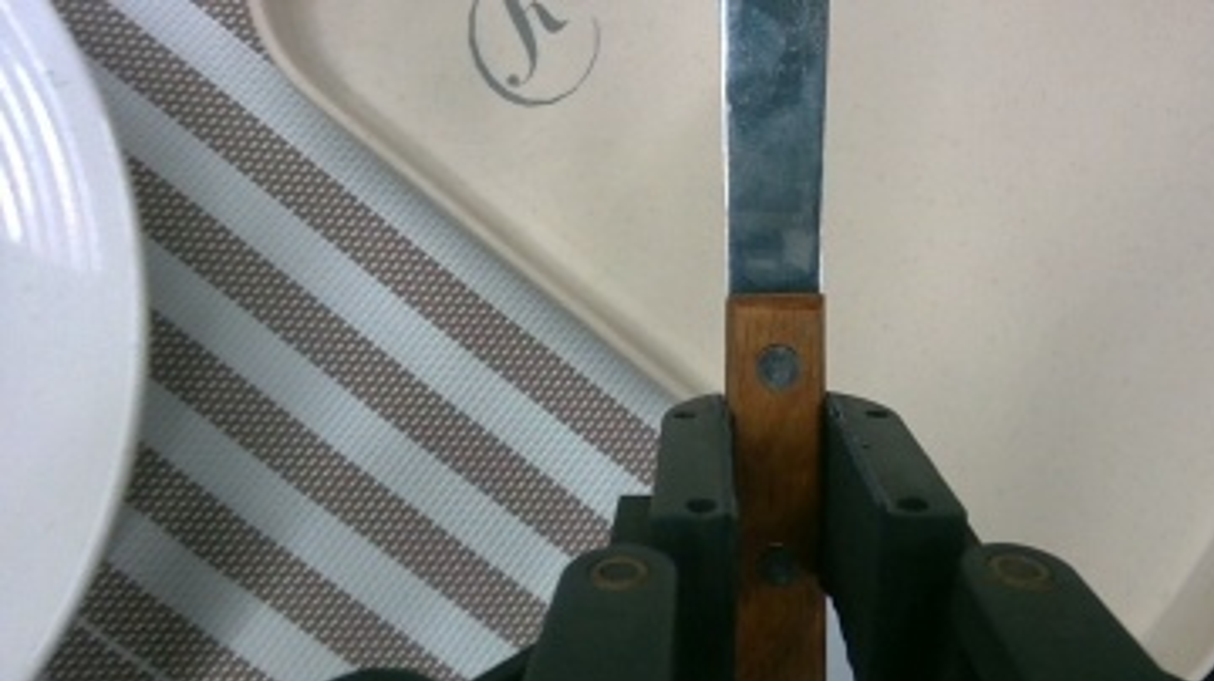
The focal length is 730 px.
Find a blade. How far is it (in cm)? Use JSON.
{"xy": [777, 139], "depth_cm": 8.7}
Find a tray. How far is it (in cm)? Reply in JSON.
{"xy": [1084, 254], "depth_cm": 18.3}
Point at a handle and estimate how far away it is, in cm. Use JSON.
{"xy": [777, 443], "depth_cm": 9.0}
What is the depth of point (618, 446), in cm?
16.8
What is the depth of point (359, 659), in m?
0.159
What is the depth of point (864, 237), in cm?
17.4
